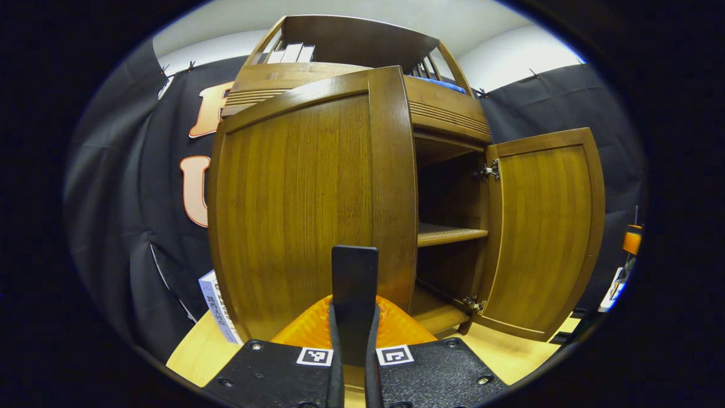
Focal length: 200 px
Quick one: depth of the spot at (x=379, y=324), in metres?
Depth: 0.09 m.
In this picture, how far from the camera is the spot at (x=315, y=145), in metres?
That's 0.17 m.
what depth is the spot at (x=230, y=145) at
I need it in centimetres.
21 cm.
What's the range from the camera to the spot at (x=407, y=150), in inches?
Roughly 6 in.
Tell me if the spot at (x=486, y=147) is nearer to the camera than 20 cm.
nope
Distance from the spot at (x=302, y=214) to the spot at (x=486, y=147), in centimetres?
It's about 43 cm.
